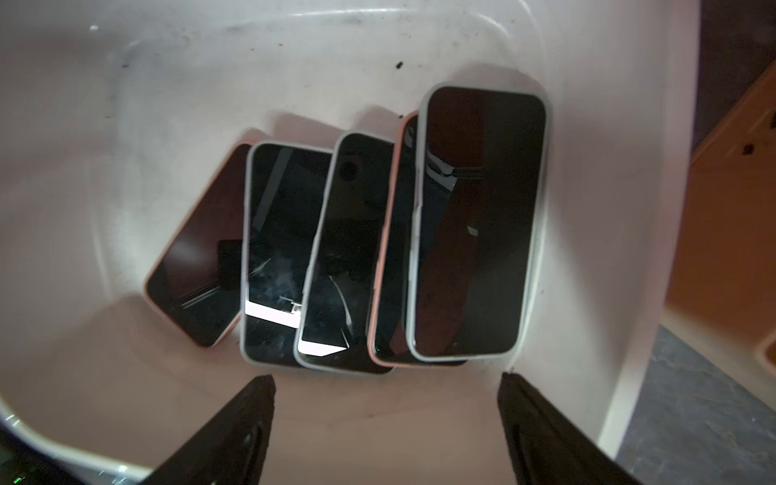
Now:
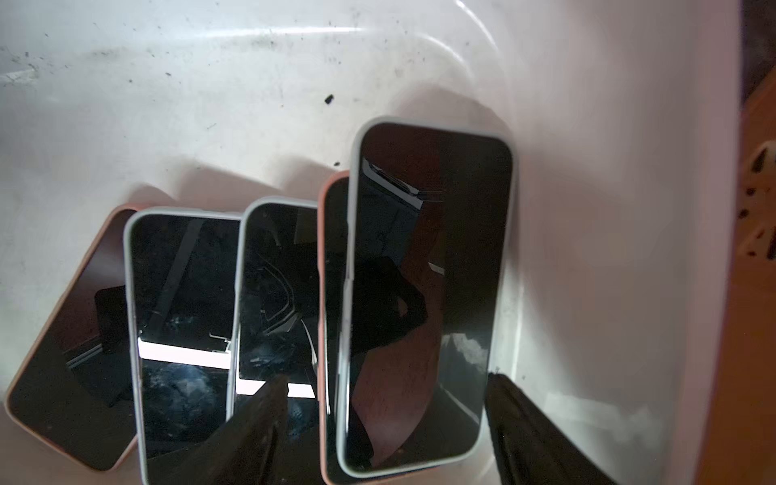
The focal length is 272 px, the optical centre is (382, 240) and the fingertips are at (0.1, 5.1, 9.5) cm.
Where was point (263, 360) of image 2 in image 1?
[336, 255]
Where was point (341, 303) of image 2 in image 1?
[410, 223]
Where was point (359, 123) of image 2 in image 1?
[422, 84]
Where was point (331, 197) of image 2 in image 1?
[406, 133]
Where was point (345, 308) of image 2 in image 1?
[415, 227]
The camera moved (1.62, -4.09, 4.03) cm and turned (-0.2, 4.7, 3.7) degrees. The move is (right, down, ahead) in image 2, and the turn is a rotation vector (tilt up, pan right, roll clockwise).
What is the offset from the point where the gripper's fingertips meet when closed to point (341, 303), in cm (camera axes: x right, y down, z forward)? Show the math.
Same point in image 1: (410, 223)
Lens distortion: small
Without the rotation = (410, 223) rotated by (0.2, -4.7, -3.7) degrees = (386, 221)
Parallax in y = 221 - 303 = -82 px
Pixels from centre = 221 - 240 = -19 px
Depth = (focal length * move down - pixels from centre * move ahead) / parallax = (272 * (-4.09) - (-19) * 4.03) / (-82) = (-1112.48 - (-76.57)) / (-82) = -1035.91 / (-82) = 12.6 cm
Right of the camera ≈ -1.9 cm
Down from the camera ≈ 2.7 cm
Offset = (right, down, depth) - fingertips = (-1.9, 2.7, 12.6) - (0.1, 5.1, 9.5) = (-2.0, -2.4, 3.1) cm
Would closing now pinch that exact spot? no
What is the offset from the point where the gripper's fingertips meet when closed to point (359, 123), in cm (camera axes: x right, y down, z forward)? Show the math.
Same point in image 1: (422, 84)
Lens distortion: small, but non-square pixels can throw off triangulation
Estimated depth ≈ 13.7 cm
Right of the camera ≈ -1.2 cm
Down from the camera ≈ -5.5 cm
Offset = (right, down, depth) - fingertips = (-1.2, -5.5, 13.7) - (0.1, 5.1, 9.5) = (-1.3, -10.6, 4.2) cm
Would closing now pinch that exact spot? no
